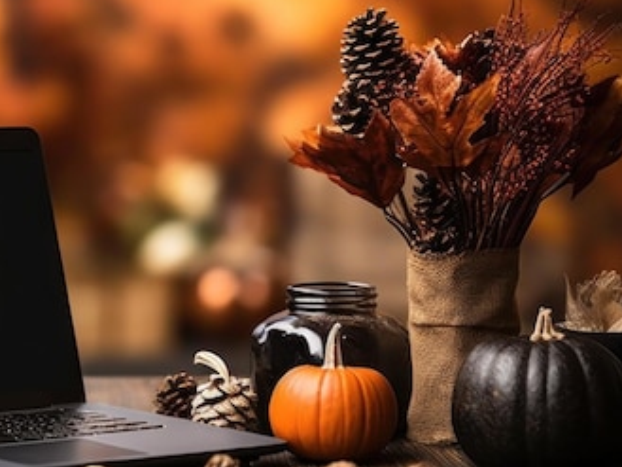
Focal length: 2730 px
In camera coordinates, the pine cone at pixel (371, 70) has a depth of one hundred seventy-one centimetres.
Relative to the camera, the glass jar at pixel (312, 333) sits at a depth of one hundred seventy-three centimetres.
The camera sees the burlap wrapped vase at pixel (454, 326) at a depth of one hundred seventy-four centimetres.
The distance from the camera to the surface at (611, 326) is one hundred seventy-four centimetres.
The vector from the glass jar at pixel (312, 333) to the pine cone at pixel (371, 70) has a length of seventeen centimetres.
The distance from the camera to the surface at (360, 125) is one hundred seventy-two centimetres.
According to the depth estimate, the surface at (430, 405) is one hundred seventy-five centimetres from the camera.
